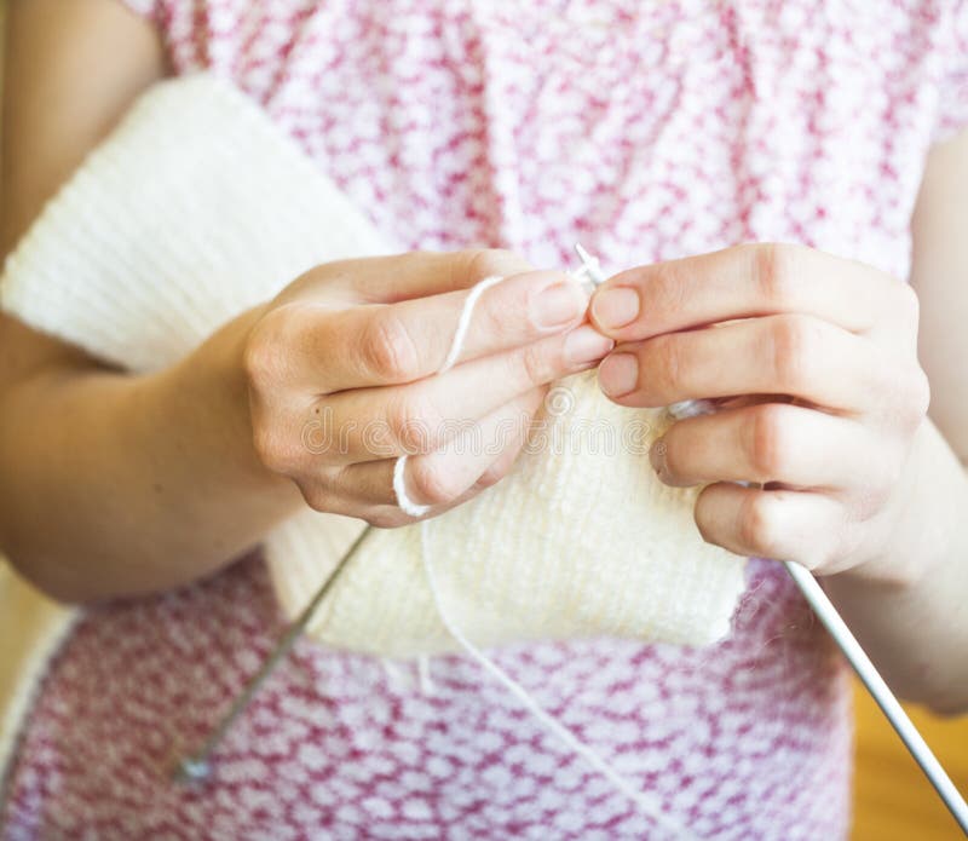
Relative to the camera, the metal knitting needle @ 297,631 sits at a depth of 412mm.
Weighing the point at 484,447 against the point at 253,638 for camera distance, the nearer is the point at 484,447.
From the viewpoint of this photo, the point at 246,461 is 392mm away.
